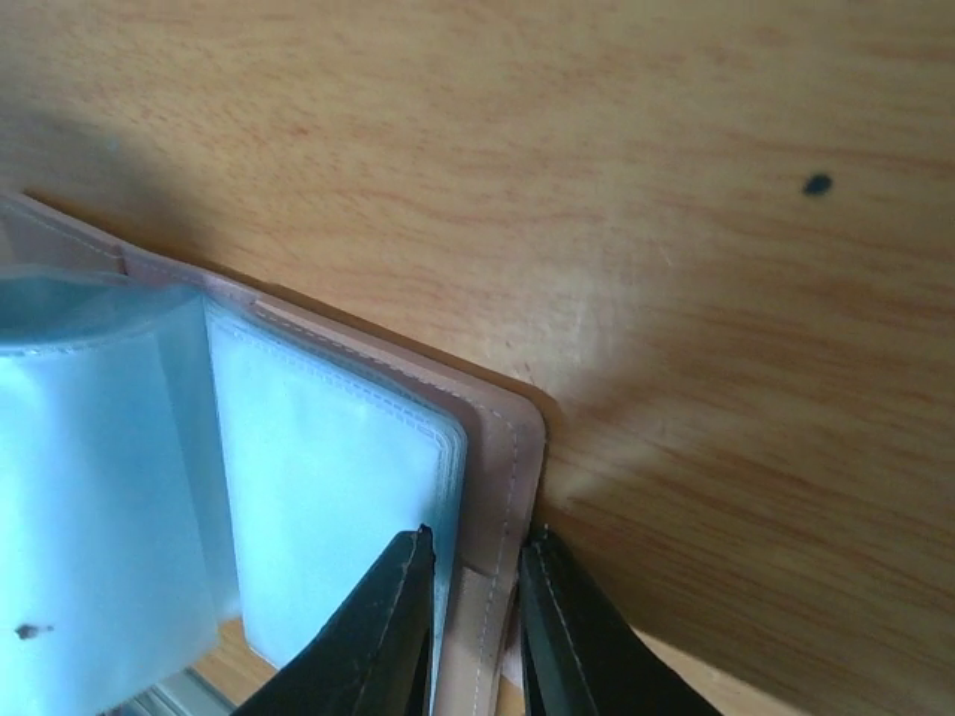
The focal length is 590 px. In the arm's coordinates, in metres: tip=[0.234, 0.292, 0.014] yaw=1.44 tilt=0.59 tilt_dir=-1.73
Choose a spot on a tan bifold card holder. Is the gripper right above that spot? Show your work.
Tan bifold card holder: pixel (217, 451)
Going straight down, the gripper lands at: (486, 551)
Gap right in the image ≈ -0.066 m
Gap up in the image ≈ -0.003 m
Image right, in the arm's axes = (cos(yaw), sin(yaw)) = (cos(1.44), sin(1.44)) = (0.130, 0.991)
Image up, in the arm's axes = (-sin(yaw), cos(yaw)) = (-0.991, 0.130)
Move = gap right × image right + gap up × image up = -0.066 × (0.130, 0.991) + (-0.003) × (-0.991, 0.130) = (-0.006, -0.066) m
Goal = tip + move = (0.234, 0.292) + (-0.006, -0.066) = (0.228, 0.226) m
Distance to move = √((-0.006)² + (-0.066)²) = 0.066 m
Lined up (within 0.02 m)? 0.066 ≥ 0.02, so no
